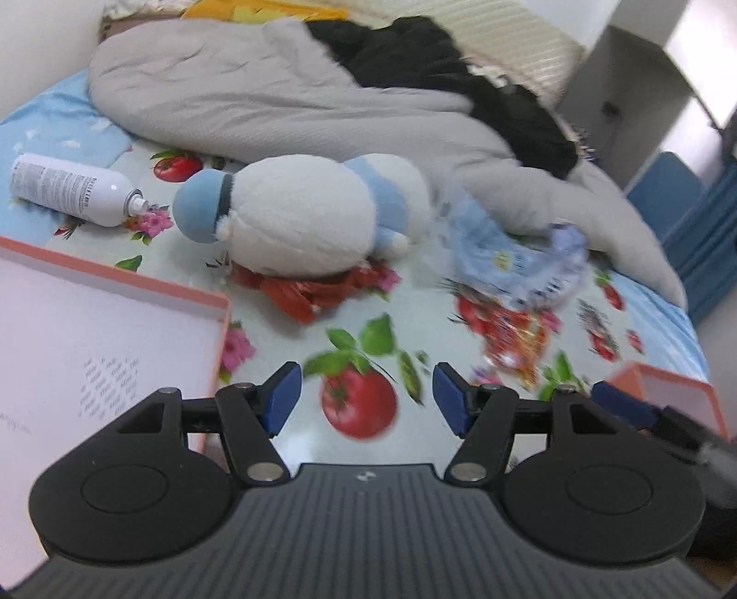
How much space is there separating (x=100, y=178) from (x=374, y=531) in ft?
1.242

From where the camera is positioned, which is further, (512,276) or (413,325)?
(512,276)

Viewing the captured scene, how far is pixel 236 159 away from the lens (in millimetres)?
391

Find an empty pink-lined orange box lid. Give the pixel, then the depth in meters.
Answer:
[92,332], 0.221 meters

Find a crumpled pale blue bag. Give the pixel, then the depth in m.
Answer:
(520, 258), 0.426 m

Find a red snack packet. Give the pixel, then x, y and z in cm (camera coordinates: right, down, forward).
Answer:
(308, 290), at (-4.9, 0.2, 28.2)

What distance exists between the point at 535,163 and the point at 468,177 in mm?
280

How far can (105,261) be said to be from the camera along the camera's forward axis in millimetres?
272

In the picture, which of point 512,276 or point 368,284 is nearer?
point 368,284

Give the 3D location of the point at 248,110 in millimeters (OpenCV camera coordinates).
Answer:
(-157, -231, 387)

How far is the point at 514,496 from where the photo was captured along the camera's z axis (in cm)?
4.9

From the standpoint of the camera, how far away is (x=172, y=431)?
6.9cm

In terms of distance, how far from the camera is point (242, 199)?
0.830 ft

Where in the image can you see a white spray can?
[73,191]

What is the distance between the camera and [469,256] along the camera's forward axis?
40.2cm

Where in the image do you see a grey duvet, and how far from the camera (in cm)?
(285, 102), 41.8 cm

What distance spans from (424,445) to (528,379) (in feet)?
0.532

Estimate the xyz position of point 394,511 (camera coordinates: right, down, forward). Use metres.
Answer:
(0.004, 0.037, 0.049)

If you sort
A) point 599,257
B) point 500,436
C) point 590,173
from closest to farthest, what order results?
point 500,436 → point 599,257 → point 590,173

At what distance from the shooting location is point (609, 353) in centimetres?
44.8

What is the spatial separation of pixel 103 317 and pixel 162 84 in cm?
43.0

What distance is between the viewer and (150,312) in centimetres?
25.5
